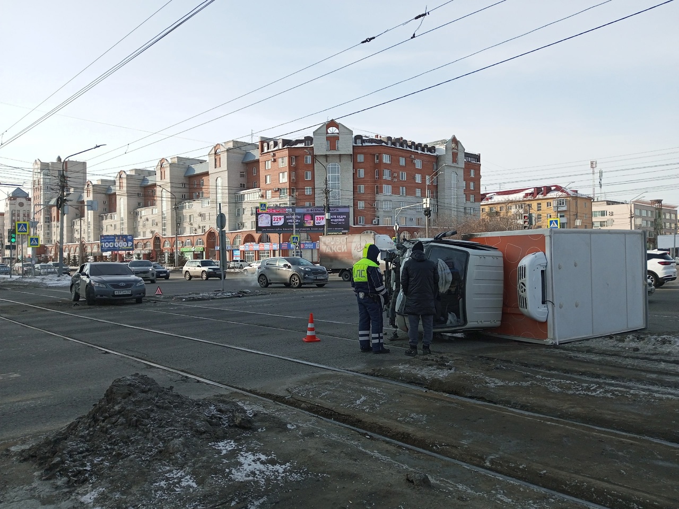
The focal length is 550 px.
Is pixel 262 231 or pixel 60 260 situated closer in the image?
pixel 60 260

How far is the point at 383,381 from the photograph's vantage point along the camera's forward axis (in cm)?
704

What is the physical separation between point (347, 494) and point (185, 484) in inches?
44.6

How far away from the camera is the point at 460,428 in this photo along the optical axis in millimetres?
5098

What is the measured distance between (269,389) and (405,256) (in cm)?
440

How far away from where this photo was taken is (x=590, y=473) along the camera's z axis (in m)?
4.00

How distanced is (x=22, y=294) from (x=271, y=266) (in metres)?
12.8

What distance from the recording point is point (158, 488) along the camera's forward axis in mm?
3736

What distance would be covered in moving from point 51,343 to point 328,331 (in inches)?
220

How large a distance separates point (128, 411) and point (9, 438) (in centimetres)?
119

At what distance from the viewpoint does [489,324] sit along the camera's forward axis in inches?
385

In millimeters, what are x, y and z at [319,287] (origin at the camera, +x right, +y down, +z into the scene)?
(-1043, 1711, 28594)

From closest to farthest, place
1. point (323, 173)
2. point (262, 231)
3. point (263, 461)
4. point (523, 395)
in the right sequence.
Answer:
point (263, 461) → point (523, 395) → point (262, 231) → point (323, 173)

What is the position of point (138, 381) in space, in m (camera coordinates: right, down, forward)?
(-2.01, 1.27, 5.45)

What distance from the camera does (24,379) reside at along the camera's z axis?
752 centimetres

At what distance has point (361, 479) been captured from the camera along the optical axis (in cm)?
388

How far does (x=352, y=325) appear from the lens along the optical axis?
1274cm

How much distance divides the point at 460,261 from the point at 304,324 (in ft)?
15.8

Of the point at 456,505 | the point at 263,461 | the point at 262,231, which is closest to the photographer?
the point at 456,505

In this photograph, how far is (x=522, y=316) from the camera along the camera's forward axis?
9.69m

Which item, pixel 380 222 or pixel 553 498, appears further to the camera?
pixel 380 222

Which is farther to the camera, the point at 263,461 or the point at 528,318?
the point at 528,318

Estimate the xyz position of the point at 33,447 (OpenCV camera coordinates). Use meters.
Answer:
(-2.50, 1.58, 4.46)
